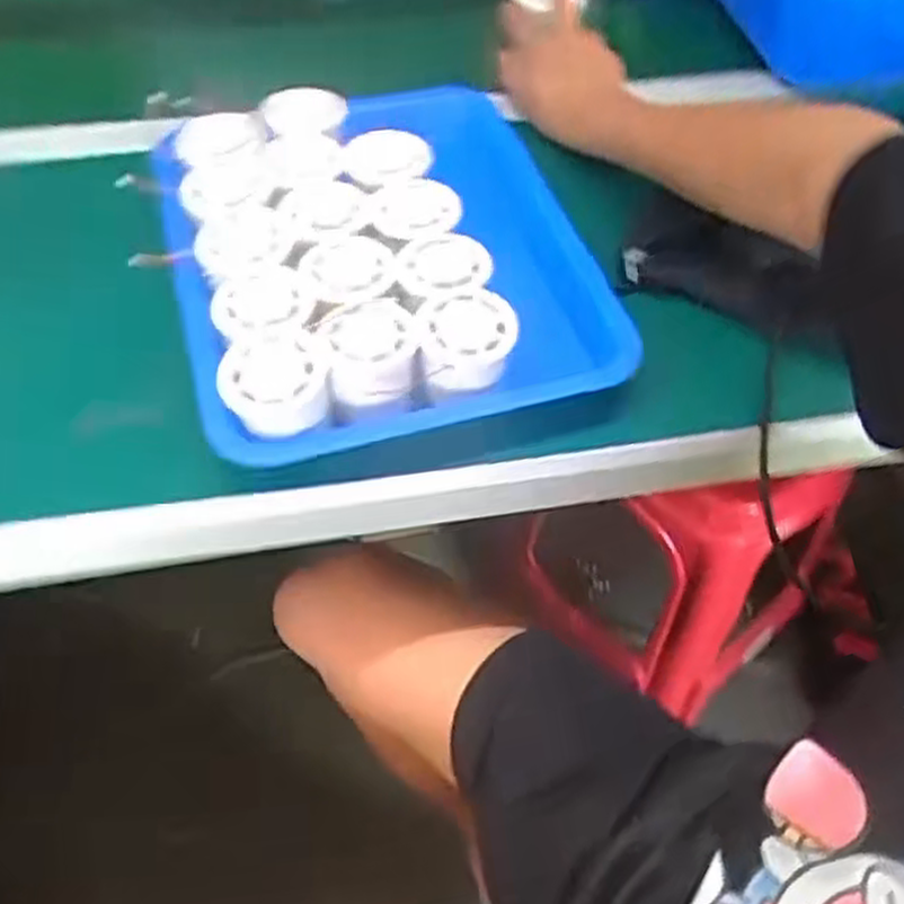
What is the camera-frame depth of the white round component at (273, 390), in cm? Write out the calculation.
Edge pixels: (215, 383), (328, 383)
Real size across the view ≈ 6.3 cm
Size in the image = 328 − 215 = 113 px
Focal length ≈ 880 px
Depth = focal length × real size ÷ size in the image = 880 × 6.3 ÷ 113 = 49.1 cm
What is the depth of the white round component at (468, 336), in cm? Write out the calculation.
Edge pixels: (475, 290), (475, 391)
Real size across the view ≈ 5.9 cm
Size in the image = 391 − 290 = 101 px
Depth = focal length × real size ÷ size in the image = 880 × 5.9 ÷ 101 = 51.4 cm
